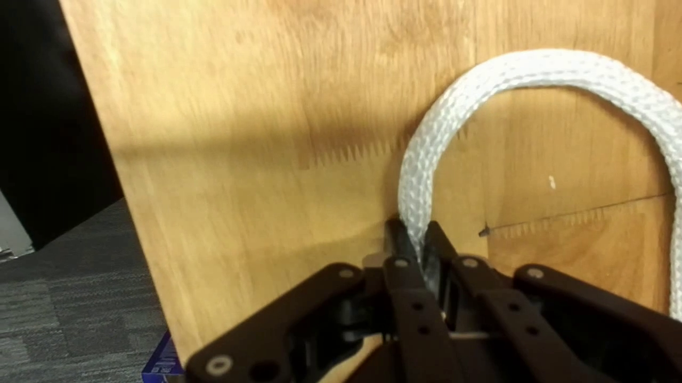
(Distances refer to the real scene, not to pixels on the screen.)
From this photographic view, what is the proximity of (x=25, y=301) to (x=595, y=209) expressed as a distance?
1.365 metres

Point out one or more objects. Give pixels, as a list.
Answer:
- white rope (554,68)

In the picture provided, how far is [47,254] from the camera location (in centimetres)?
105.0

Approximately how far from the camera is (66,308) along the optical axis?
3.586ft

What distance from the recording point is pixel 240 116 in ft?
0.503

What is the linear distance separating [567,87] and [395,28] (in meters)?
0.077

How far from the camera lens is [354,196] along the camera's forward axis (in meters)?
0.166

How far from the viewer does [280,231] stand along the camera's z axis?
6.55 inches

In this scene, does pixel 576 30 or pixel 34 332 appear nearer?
pixel 576 30

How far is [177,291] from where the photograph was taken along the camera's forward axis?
0.169 meters

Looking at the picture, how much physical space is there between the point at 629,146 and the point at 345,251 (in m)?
0.134

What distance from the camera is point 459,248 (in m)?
0.177

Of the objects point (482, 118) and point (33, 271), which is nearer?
point (482, 118)

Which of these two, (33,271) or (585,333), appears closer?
(585,333)

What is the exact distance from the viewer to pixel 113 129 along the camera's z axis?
150 millimetres

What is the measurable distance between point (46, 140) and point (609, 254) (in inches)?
29.86

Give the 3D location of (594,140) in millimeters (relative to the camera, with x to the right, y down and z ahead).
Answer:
(109, -23, 170)

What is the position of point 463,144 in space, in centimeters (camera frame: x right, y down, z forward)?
(5.1, -2.1, 16.5)
